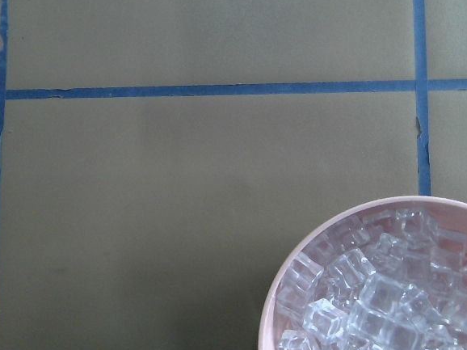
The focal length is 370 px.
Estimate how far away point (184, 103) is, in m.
0.359
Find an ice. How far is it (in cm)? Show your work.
Position in the image: (323, 320)
Endpoints: (307, 306), (341, 335)
Apparent span = √((341 - 307)² + (335 - 306)²) = 45 px
Physical span ≈ 3.1 cm
Depth = focal length × physical span / apparent span = 370 × 3.1 / 45 = 25.5 cm
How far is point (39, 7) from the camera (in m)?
0.381
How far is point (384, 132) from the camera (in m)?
0.338
